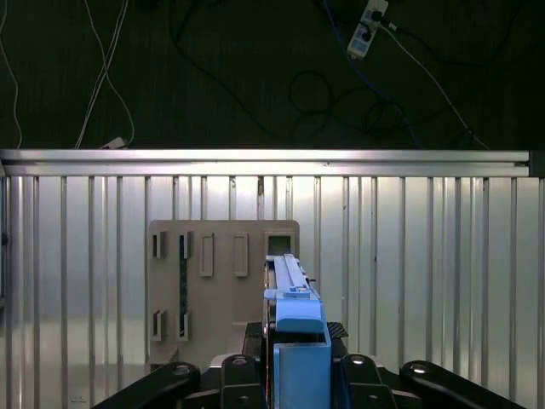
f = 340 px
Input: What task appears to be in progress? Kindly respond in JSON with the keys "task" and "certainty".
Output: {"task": "handling a blue object with a gripper over or near a grey board", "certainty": "moderate"}
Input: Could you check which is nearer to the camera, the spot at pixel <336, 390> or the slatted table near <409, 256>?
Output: the spot at pixel <336, 390>
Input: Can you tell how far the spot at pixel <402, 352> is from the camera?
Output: approximately 47.1 cm
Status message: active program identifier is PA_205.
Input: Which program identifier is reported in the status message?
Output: The reported program identifier is PA_205.
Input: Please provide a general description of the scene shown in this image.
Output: A ribbed, silver-coloured metal work surface occupies most of the view, with a flat grey board bearing raised rectangular features resting upon it. A blue object and black gripper parts appear at the lower centre of the image. Beyond the edge of the surface, a dark floor with several cables and a white power strip is visible.
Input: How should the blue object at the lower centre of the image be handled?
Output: It should be held firmly but without excessive force and moved slowly so that it does not strike the nearby board.
